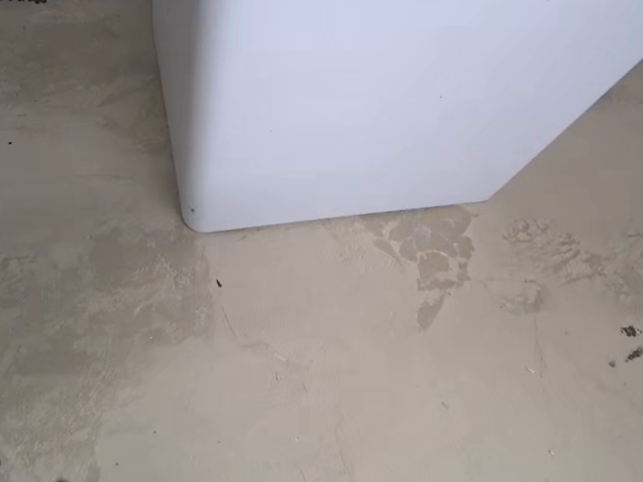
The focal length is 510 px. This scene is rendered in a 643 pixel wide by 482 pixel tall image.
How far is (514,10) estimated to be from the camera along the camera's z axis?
233 mm

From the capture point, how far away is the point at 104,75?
38.9 cm

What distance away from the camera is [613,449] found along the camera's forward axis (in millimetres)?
371

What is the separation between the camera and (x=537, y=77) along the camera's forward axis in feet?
0.945

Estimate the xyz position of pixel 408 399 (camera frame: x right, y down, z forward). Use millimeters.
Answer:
(57, 98, 342)

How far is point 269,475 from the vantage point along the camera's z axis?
298 mm

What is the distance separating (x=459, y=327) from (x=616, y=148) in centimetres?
29.7

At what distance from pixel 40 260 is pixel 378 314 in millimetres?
224

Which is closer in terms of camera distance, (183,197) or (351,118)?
(351,118)

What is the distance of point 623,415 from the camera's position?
1.266 ft

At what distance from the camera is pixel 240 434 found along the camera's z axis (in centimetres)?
30.3

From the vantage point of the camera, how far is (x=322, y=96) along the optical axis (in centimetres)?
25.0

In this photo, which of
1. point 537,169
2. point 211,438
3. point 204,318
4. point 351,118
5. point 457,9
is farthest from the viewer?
point 537,169

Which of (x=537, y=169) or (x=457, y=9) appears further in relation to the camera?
(x=537, y=169)

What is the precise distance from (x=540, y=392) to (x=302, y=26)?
300 mm

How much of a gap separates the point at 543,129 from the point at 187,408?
28.7cm

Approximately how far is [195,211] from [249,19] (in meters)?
0.153

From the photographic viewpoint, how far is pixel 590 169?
505 mm

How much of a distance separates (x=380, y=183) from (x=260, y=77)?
0.145 m

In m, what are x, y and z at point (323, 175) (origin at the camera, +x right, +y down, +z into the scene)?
(0.001, -0.039, 0.319)

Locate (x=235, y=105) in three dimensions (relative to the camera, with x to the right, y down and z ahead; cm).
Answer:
(-4.1, -6.1, 23.9)

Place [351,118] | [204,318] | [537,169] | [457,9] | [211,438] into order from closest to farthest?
[457,9] < [351,118] < [211,438] < [204,318] < [537,169]

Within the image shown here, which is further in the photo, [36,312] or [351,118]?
[36,312]
